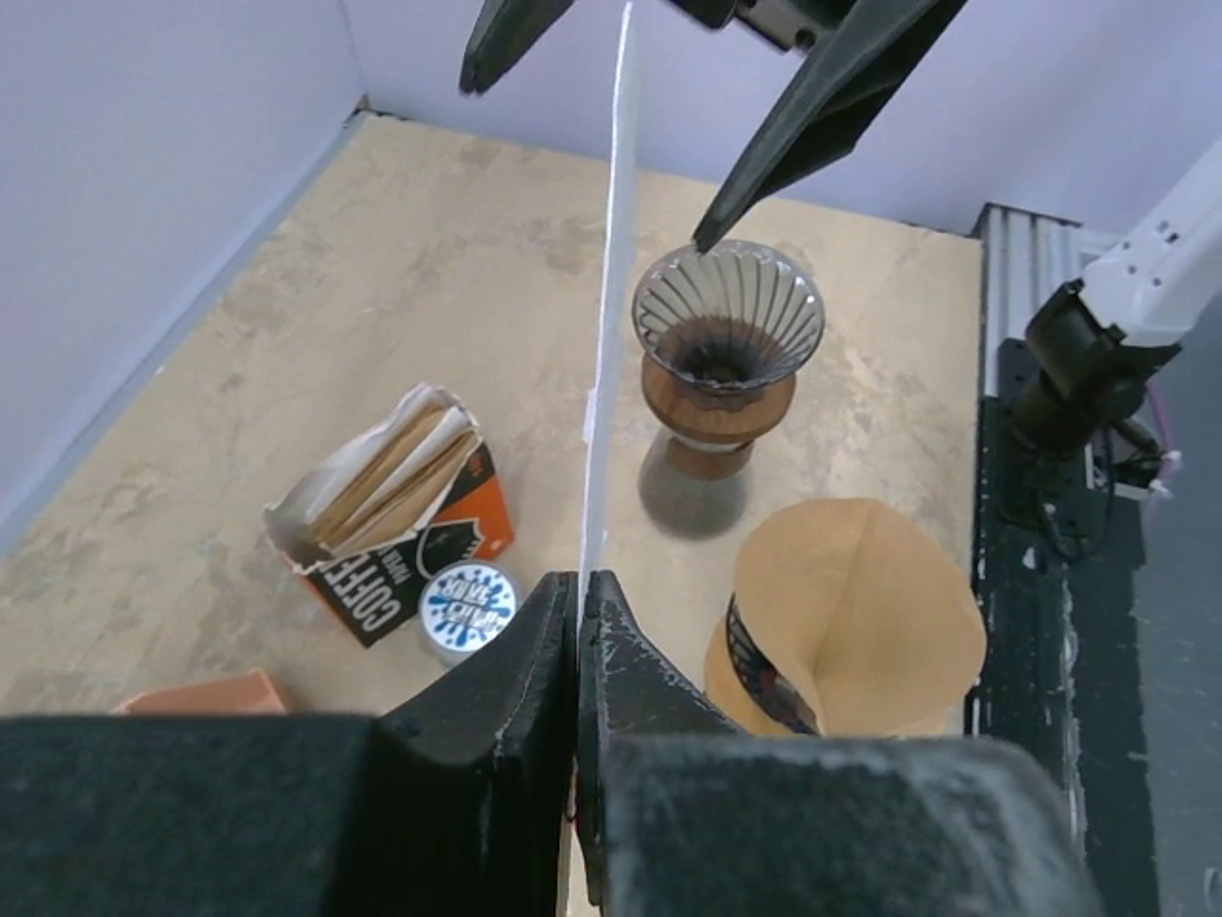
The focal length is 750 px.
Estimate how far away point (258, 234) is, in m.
0.750
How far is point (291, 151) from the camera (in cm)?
79.8
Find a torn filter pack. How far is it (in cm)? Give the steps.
Position in the image: (405, 501)
Edge pixels: (312, 585), (485, 448)
Apparent size = √((485 − 312)² + (585 − 448)²) = 221 px
Real size ≈ 12.9 cm
Depth = focal length × real size ÷ apparent size = 750 × 12.9 ÷ 221 = 43.8 cm
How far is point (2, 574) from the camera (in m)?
0.543
